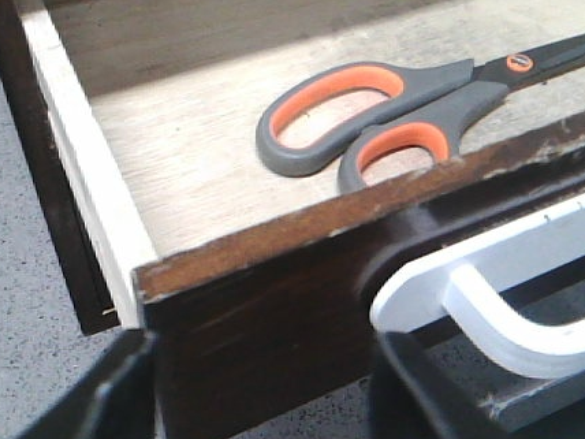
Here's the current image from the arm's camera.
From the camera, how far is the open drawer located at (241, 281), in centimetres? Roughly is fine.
approx. 14 centimetres

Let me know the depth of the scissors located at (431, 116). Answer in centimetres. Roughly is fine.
approx. 26 centimetres

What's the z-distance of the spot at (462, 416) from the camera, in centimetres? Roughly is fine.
approx. 9 centimetres

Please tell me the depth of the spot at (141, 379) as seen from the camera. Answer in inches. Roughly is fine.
approx. 4 inches

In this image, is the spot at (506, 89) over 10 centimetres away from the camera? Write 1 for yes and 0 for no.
1

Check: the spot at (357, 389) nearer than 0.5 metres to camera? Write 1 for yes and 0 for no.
1

